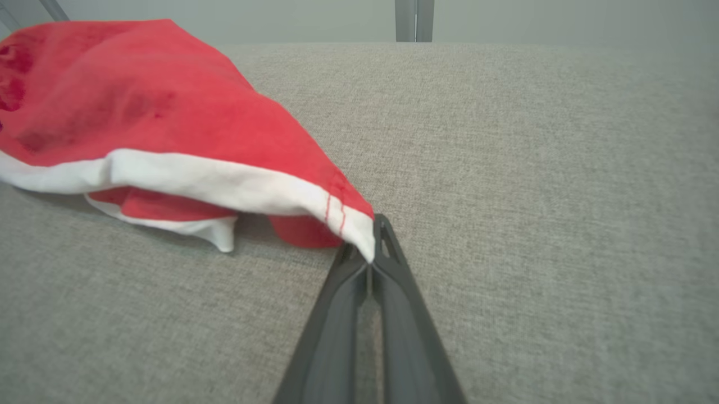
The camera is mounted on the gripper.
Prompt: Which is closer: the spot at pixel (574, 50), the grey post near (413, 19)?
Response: spot at pixel (574, 50)

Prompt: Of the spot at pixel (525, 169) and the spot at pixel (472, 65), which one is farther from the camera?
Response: spot at pixel (472, 65)

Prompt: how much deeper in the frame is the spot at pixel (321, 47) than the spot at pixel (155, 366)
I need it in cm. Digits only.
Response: 16.6

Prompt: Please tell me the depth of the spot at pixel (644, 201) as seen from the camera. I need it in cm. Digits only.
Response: 10.2

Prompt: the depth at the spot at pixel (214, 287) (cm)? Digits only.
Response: 10.1

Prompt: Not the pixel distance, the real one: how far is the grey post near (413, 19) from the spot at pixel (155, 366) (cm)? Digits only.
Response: 57.6

